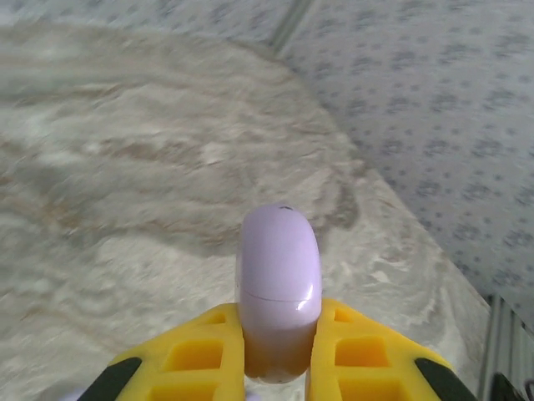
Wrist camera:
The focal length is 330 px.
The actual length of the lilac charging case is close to 1.7 inches.
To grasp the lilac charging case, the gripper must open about 0.8 inches.
